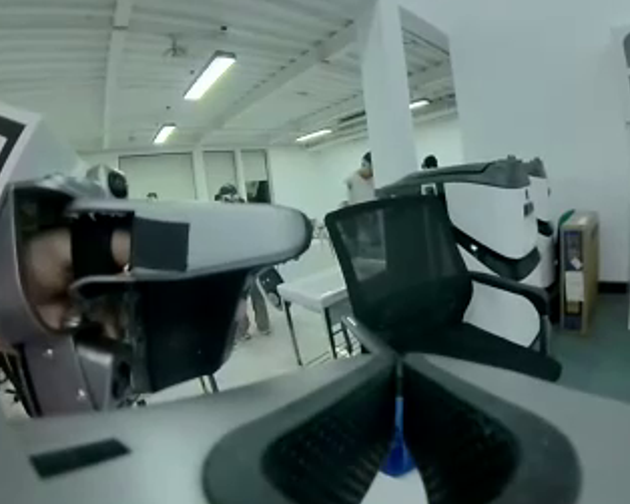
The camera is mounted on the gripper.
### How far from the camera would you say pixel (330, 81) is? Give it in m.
It's about 3.715 metres away.

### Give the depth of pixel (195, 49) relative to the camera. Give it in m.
I'd say 2.533 metres.

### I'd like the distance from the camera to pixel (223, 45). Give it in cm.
Somewhere near 255.1 centimetres.

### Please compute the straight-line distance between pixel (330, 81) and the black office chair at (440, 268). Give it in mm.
roughly 3591 millimetres

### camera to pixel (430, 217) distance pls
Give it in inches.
42.2 inches.

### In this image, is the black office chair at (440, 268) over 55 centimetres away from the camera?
yes

